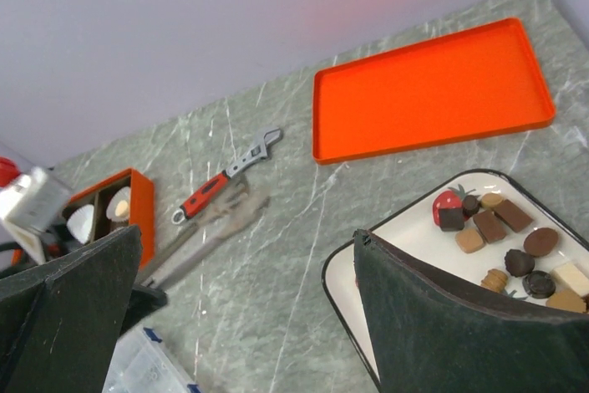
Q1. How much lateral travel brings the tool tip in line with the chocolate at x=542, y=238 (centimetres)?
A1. 31.3 cm to the right.

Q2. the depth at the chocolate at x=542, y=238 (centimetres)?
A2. 38.8 cm.

